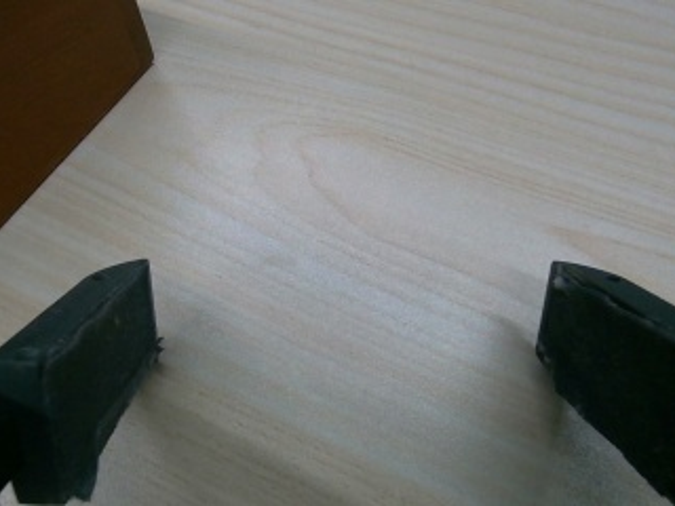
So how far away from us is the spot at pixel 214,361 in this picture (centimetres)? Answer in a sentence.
Relative to the camera, the spot at pixel 214,361 sits at a depth of 9.8 cm.

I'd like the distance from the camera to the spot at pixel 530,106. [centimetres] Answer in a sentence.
The spot at pixel 530,106 appears at a camera distance of 13.9 cm.

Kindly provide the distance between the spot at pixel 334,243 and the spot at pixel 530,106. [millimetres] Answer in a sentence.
As the crow flies, the spot at pixel 334,243 to the spot at pixel 530,106 is 75 mm.

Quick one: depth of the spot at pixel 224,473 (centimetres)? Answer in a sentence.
The spot at pixel 224,473 is at a depth of 8.8 cm.

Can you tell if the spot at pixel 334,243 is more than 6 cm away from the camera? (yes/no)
yes

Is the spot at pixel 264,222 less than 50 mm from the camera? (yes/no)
no

